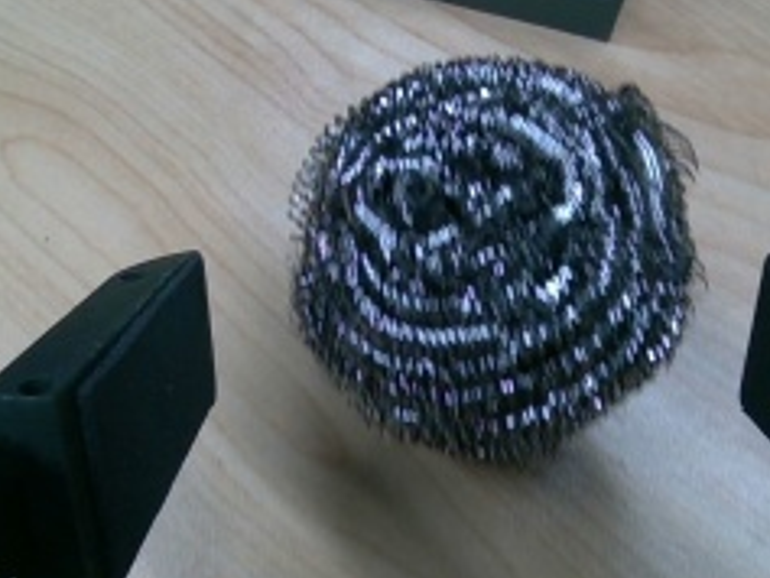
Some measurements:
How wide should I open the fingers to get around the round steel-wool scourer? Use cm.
Best guess: 5.9cm.
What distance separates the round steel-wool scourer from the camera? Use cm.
I'd estimate 9.5cm.
